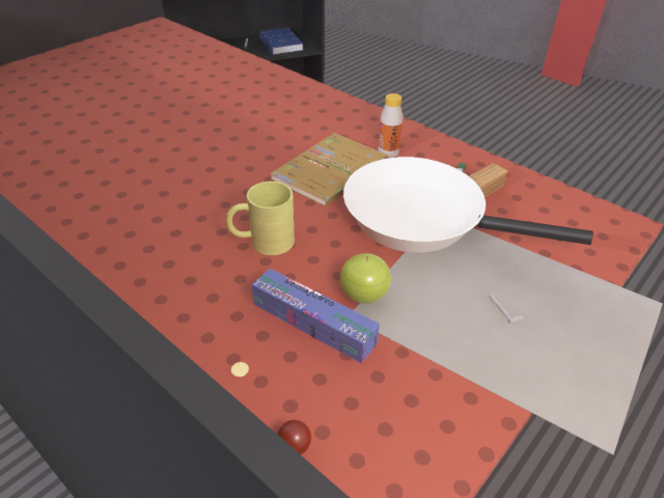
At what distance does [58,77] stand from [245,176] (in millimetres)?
654

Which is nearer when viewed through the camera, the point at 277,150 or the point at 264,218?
the point at 264,218

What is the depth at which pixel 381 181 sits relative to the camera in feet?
3.42

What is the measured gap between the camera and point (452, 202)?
3.319ft

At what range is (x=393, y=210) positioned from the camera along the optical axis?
993 millimetres

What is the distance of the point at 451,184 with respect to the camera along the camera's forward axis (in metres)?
1.02

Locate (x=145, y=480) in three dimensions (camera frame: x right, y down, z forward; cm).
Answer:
(-15.8, 19.6, 47.6)

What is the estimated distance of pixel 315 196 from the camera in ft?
3.30

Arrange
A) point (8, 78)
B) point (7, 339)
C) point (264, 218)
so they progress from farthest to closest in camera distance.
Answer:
point (8, 78)
point (264, 218)
point (7, 339)

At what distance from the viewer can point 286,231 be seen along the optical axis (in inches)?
34.97

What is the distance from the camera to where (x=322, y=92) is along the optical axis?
4.387 feet

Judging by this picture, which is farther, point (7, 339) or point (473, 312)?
point (473, 312)

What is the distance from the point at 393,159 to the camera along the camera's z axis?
1043mm

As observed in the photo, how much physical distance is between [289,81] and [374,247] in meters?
0.64

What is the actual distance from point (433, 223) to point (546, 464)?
1.01 metres

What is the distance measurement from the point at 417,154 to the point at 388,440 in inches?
25.29

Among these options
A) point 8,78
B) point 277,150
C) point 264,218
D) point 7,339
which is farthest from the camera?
point 8,78

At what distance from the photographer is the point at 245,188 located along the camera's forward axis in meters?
1.04

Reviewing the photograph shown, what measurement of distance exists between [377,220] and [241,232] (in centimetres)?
23.5

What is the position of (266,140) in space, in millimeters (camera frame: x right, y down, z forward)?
(-137, -226, 1171)

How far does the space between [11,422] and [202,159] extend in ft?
3.71

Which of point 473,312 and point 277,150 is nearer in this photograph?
point 473,312

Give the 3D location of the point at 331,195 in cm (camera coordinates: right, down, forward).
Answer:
(-0.1, -9.6, 100.9)
